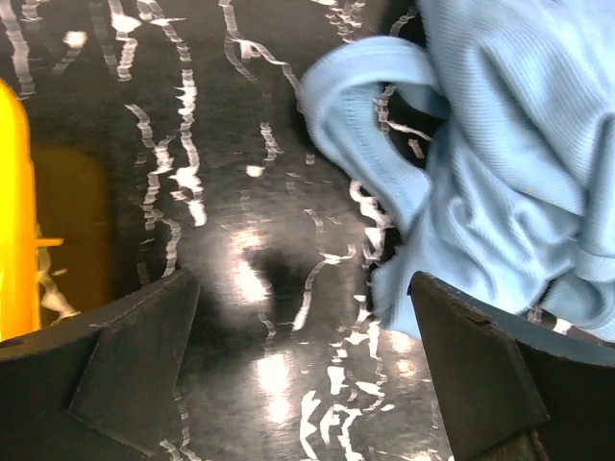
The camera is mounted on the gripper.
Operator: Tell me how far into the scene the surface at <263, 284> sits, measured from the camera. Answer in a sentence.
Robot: The depth is 0.176 m.
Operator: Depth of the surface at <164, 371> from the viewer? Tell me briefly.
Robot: 0.118 m from the camera.
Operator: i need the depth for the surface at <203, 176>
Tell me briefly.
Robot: Looks like 0.168 m.
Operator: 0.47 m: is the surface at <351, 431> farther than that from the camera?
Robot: Nope.
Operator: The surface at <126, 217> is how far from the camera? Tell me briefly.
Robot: Approximately 0.157 m.
